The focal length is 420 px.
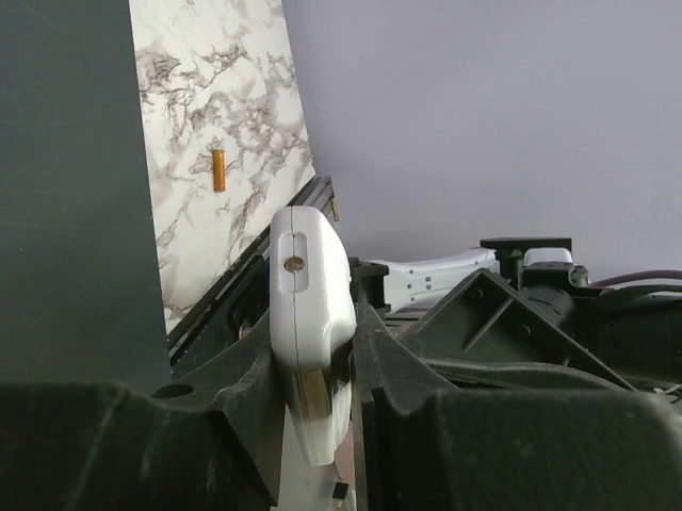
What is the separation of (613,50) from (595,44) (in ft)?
0.09

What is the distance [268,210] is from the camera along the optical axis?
553mm

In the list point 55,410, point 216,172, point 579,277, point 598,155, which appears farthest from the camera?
point 598,155

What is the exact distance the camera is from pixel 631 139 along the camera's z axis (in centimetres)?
61.7

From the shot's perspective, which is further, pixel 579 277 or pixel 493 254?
pixel 493 254

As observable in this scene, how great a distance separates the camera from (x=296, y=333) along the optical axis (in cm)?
10.0

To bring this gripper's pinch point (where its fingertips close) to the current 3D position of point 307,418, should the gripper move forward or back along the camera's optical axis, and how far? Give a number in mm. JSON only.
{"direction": "back", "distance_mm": 28}

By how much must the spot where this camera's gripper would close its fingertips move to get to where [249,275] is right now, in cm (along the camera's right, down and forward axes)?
(-10.5, -0.1, 34.7)

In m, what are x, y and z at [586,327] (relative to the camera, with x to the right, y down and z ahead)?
(0.164, 0.045, 0.279)

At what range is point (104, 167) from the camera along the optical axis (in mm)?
249

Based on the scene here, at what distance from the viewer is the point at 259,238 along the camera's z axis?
53.1cm

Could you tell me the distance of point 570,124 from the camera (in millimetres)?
627

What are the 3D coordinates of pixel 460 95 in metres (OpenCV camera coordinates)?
(0.181, -0.256, 0.643)

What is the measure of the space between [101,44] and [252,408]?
265 millimetres

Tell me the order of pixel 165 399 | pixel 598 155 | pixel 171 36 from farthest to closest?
pixel 598 155 > pixel 171 36 > pixel 165 399

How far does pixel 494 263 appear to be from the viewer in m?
0.57

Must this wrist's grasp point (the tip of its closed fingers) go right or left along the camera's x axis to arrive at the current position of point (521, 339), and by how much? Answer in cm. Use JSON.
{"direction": "right", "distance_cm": 9.7}

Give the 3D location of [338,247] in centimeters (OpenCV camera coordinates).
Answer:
(-0.2, -0.4, 11.9)

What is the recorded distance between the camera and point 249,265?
500 mm

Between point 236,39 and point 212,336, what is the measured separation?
340 mm

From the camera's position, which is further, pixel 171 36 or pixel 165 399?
pixel 171 36

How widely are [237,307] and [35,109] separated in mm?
290

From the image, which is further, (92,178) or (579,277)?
(579,277)

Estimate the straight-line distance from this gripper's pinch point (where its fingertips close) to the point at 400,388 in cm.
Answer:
7.4

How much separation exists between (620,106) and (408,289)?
42.3 cm

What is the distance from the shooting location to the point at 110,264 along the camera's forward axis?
0.25 meters

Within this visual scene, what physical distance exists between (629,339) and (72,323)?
0.33 metres
